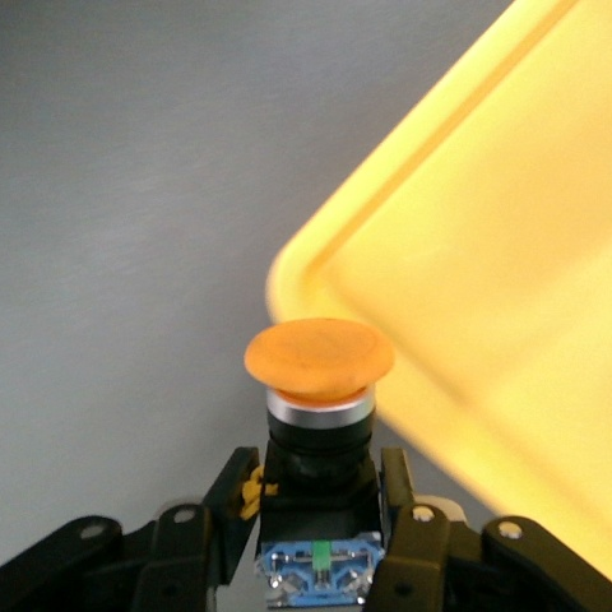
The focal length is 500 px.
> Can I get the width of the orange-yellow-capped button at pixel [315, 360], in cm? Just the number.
4
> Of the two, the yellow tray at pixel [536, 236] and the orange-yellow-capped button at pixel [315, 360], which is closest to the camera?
orange-yellow-capped button
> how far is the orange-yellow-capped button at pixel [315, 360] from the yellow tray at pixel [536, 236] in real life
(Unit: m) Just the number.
0.19
